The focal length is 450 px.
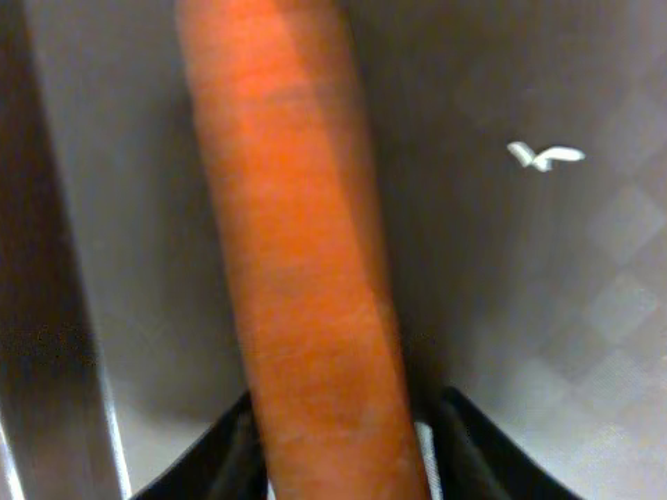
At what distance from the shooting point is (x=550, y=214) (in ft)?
0.28

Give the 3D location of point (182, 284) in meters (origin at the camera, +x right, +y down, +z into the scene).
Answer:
(-0.030, 0.007, 0.092)

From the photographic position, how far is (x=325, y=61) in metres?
0.07

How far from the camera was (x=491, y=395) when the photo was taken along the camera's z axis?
0.10 m

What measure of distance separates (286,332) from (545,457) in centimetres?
6.9

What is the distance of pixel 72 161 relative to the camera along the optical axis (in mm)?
87

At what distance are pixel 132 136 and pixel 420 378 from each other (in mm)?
75

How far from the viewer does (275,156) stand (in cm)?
6.9

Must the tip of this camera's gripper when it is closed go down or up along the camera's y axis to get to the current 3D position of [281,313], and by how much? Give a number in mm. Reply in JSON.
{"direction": "up", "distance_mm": 24}

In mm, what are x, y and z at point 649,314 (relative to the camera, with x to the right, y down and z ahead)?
(66, 13, 91)

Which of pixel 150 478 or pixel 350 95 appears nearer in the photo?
pixel 350 95

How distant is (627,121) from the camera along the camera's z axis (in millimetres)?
82

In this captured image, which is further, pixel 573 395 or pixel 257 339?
pixel 573 395

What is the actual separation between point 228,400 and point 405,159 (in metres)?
0.06

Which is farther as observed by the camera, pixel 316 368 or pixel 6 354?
pixel 6 354

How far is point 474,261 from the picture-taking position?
0.09 m

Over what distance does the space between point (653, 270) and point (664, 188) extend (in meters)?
0.02

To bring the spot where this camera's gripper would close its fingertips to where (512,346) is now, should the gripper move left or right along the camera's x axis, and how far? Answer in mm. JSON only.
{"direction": "right", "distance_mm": 34}

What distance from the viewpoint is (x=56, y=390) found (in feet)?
0.32

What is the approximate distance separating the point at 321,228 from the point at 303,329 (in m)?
0.02

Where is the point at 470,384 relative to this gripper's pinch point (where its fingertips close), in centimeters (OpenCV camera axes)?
(2.6, -0.5, 0.0)

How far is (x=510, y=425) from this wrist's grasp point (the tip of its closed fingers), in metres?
0.04

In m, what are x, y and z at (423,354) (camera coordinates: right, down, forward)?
(0.019, 0.022, 0.094)

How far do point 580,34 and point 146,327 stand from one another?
0.331ft

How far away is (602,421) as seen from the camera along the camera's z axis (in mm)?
96
